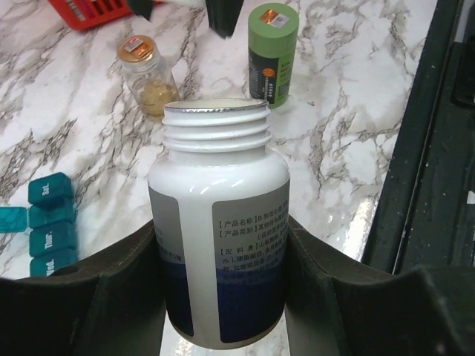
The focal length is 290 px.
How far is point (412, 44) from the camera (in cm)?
39.8
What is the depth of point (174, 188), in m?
0.09
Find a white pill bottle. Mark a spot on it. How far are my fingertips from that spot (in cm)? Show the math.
Where the fingertips would meet: pixel (227, 218), depth: about 14.9 cm
White pill bottle: pixel (218, 188), depth: about 8.2 cm
Ahead = object depth - fingertip depth = 8.2 - 14.9 = -6.7 cm
Right of the fingertips: about 0.0 cm
Down from the fingertips: about -1.7 cm
Distance = sqrt(ahead^2 + right^2 + down^2) = sqrt((-6.7)^2 + 0.0^2 + (-1.7)^2) = 6.9 cm
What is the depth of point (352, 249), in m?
0.29
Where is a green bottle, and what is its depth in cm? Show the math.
Position in the image: (272, 24)
Opposite edges: (249, 55), (294, 55)
Size in pixels = 294 - 249 = 45 px
Actual size: about 4.6 cm
Distance = focal length * actual size / size in pixels = 290 * 4.6 / 45 = 29.6 cm
